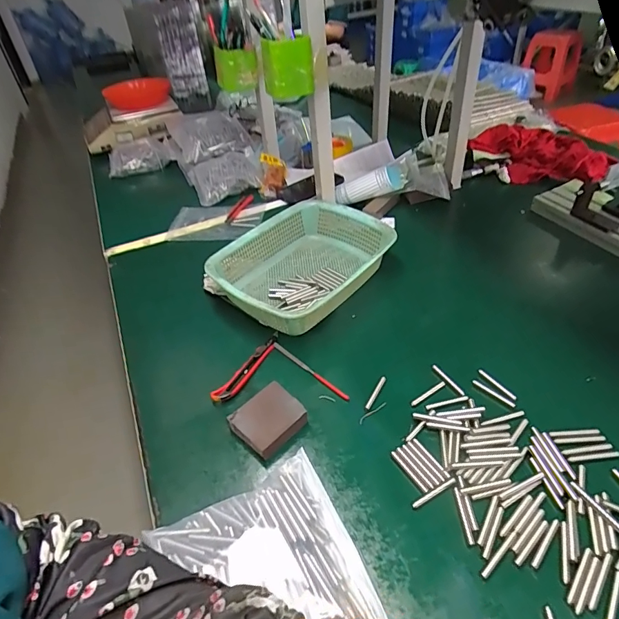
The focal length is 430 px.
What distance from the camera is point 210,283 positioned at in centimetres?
77.6

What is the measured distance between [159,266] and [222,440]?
458 millimetres

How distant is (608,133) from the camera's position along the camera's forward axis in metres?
2.106

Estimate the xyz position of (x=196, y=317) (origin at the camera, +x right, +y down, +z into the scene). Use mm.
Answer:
(-199, 14, 761)

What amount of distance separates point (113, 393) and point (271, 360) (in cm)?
162.2

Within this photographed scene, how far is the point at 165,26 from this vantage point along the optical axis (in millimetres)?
1683

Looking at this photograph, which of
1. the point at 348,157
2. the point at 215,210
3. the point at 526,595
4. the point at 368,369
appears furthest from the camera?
the point at 348,157

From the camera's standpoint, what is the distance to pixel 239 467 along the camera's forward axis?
1.747 feet

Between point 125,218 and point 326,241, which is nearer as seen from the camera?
point 326,241

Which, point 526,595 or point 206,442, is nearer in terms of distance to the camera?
point 526,595

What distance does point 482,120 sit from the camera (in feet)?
3.832

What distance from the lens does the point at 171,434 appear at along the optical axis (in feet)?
1.875

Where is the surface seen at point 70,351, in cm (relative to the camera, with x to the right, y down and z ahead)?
(-110.5, 19.4, 199.4)

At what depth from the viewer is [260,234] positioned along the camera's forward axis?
2.616 feet

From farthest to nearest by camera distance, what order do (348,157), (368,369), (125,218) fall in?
(125,218), (348,157), (368,369)

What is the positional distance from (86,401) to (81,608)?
1.894m

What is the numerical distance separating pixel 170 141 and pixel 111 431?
1268 millimetres

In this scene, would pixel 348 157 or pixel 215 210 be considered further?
pixel 348 157

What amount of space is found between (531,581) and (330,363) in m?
0.345

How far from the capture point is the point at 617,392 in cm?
57.9

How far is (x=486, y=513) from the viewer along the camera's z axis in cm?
46.6

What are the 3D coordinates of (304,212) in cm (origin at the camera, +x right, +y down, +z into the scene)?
(-1.0, -19.2, 85.1)

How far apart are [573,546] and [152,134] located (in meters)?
1.515
